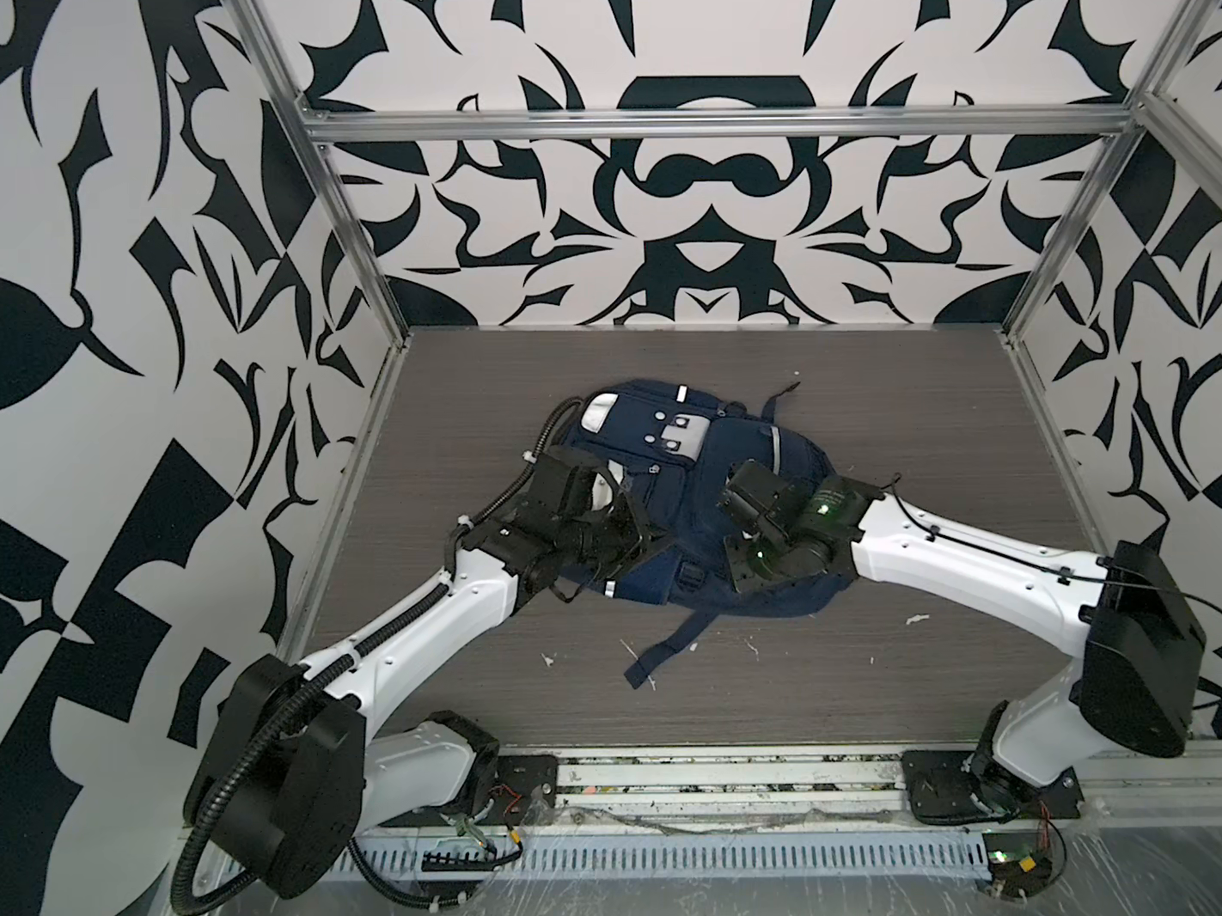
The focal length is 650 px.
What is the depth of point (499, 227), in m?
1.125
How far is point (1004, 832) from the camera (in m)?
0.756
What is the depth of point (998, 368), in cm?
122.9
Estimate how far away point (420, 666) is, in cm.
49.9
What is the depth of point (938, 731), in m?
0.802
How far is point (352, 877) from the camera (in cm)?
70.2
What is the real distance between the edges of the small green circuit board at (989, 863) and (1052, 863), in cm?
6.5
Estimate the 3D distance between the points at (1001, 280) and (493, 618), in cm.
107.2
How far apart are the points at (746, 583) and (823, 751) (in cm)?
25.5
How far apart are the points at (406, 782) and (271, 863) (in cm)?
15.9
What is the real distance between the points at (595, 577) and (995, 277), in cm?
91.6
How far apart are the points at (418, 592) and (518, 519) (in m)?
0.145
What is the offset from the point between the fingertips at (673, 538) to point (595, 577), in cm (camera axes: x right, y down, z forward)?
-9.1, 3.5, -5.4
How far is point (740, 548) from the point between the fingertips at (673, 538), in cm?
11.5
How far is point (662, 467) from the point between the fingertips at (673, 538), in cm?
12.5
